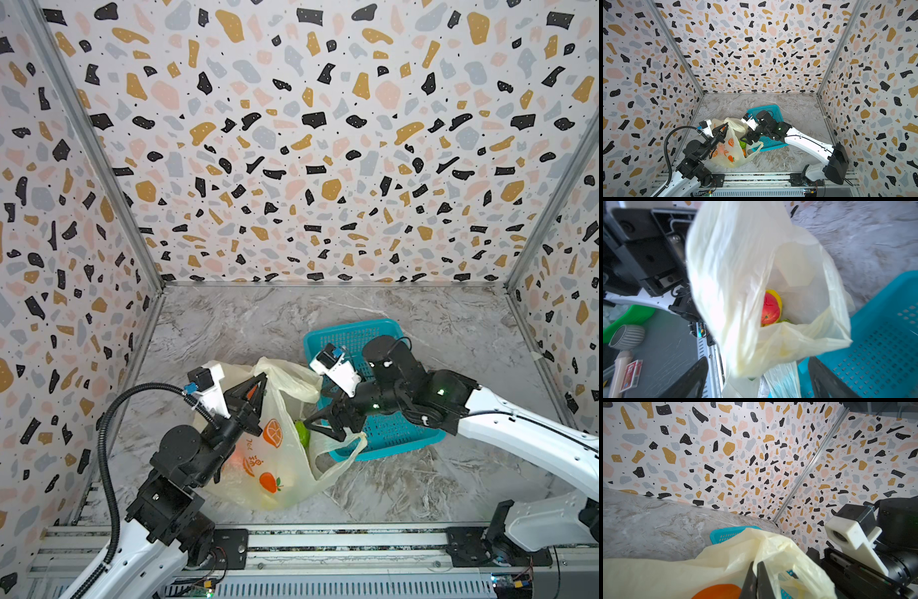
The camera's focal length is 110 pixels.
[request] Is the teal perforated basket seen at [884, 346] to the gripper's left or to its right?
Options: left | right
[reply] right
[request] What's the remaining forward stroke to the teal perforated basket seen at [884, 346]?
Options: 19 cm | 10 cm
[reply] 10 cm
